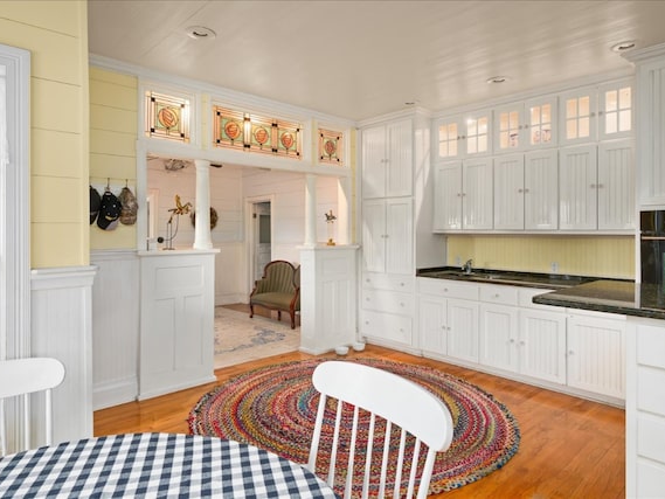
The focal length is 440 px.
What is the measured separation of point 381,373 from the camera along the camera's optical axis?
4.54 ft

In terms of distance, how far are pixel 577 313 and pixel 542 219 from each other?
95 cm

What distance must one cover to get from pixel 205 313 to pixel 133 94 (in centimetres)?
193

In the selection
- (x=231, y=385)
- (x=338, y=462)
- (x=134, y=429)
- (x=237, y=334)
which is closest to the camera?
(x=338, y=462)

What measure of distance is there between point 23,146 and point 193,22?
54.7 inches

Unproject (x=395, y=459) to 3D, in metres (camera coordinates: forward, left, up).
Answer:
(2.55, -0.37, -1.22)

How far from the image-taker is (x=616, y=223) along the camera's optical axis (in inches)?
144

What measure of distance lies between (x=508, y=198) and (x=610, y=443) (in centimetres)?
230

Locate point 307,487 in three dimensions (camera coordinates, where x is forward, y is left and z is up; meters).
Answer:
(1.01, 0.06, -0.55)

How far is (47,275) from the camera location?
1.96 metres

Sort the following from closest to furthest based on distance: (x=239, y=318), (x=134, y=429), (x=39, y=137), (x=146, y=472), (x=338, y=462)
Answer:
(x=146, y=472) → (x=39, y=137) → (x=338, y=462) → (x=134, y=429) → (x=239, y=318)

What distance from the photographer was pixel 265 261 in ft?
27.3

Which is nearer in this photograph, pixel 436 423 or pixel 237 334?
pixel 436 423

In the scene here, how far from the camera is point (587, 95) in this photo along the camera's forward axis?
12.5 feet

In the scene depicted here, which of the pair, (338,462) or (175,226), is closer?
(338,462)

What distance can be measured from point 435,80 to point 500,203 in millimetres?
1404

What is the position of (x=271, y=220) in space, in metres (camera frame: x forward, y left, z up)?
(7.80, 1.09, 0.52)

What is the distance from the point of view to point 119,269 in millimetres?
3464

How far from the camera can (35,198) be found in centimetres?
194

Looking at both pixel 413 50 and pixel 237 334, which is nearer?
pixel 413 50

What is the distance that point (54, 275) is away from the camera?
1980 millimetres

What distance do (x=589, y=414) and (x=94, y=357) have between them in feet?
12.4

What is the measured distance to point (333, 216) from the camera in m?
6.07
